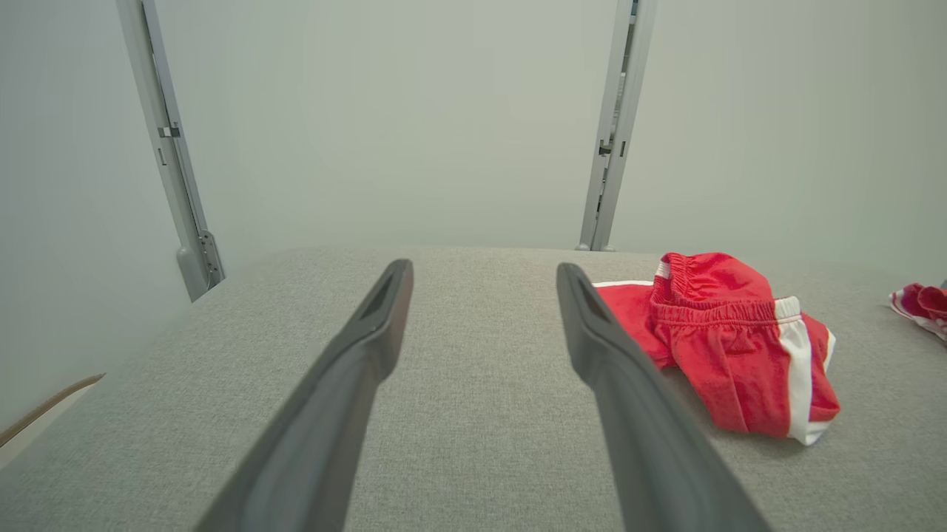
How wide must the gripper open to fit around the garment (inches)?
3.5 in

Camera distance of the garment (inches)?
10.3 in

